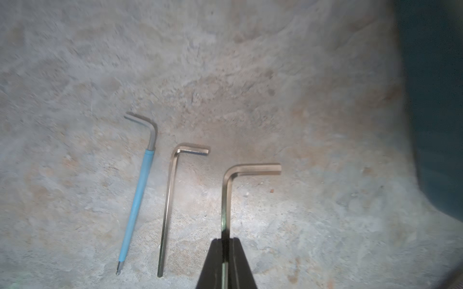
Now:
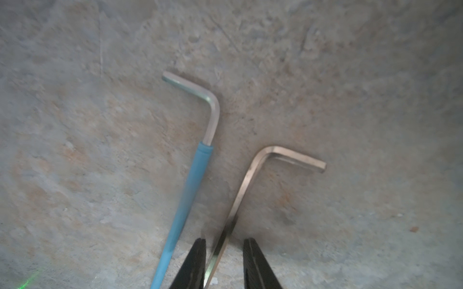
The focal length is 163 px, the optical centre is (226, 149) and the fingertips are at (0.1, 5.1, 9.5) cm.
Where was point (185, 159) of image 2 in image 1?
[139, 160]
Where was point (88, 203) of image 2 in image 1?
[77, 195]
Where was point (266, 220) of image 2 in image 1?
[191, 194]
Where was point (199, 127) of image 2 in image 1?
[146, 141]
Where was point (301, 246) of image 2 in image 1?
[214, 209]
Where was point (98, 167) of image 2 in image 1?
[85, 169]
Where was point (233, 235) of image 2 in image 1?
[173, 207]
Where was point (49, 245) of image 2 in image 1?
[44, 232]
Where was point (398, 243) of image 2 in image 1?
[266, 200]
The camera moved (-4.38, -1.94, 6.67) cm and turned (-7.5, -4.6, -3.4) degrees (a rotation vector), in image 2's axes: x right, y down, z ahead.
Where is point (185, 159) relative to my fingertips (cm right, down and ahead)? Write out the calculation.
Same point in image 1: (139, 160)
Lens distortion: small
Corrected for the turn = (139, 160) rotated by (7.5, 4.6, 3.4) degrees = (155, 134)
Disparity in x = 155 - 185 = -30 px
Pixels from centre = 155 - 226 = -71 px
Depth = (focal length * move right - pixels from centre * move ahead) / disparity = (163 * (-4.38) - (-71) * 6.67) / (-30) = (-713.94 - (-473.57)) / (-30) = -240.37 / (-30) = 8.0 cm
Right of the camera = (x - centre x) * depth / focal length = (185 - 226) * 8.0 / 163 = -2.0 cm
Down from the camera = (y - centre y) * depth / focal length = (159 - 149) * 8.0 / 163 = 0.5 cm
From the fingertips = (right, down, depth) - fingertips = (-2.0, 0.5, 8.0) - (0.1, 5.1, 9.5) = (-2.1, -4.6, -1.5) cm
Between the fingers? no
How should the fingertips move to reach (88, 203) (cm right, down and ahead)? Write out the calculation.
Same point in image 1: (77, 195)
Lens distortion: small
Corrected for the turn = (77, 195) rotated by (7.5, 4.6, 3.4) degrees = (101, 163)
Disparity in y = 163 - 203 = -40 px
Pixels from centre = 163 - 149 = 14 px
Depth = (focal length * move down - pixels from centre * move ahead) / disparity = (163 * (-1.94) - 14 * 6.67) / (-40) = (-316.22 - 93.38) / (-40) = -409.6 / (-40) = 10.2 cm
Right of the camera ~ -8.7 cm
Down from the camera ~ 3.2 cm
From the fingertips = (right, down, depth) - fingertips = (-8.7, 3.2, 10.2) - (0.1, 5.1, 9.5) = (-8.8, -1.9, 0.7) cm
Between the fingers? no
